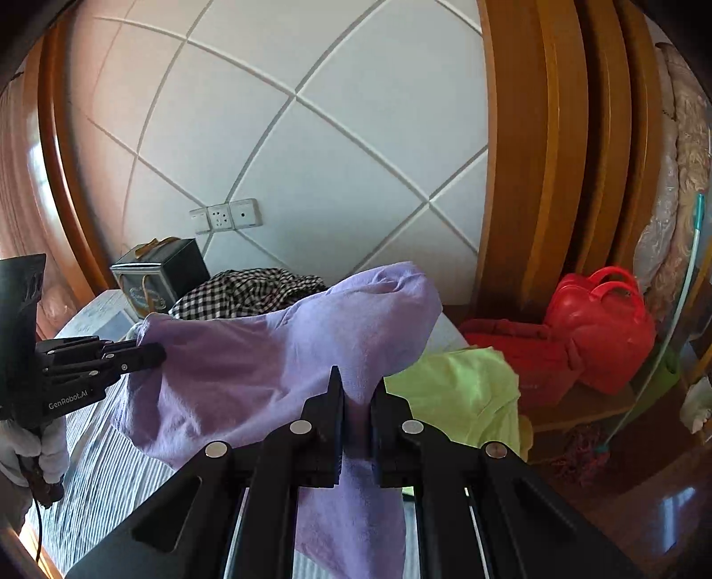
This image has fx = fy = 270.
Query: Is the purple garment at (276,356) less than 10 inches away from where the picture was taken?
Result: Yes.
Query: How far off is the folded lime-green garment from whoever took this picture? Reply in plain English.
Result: 11.9 inches from the camera.
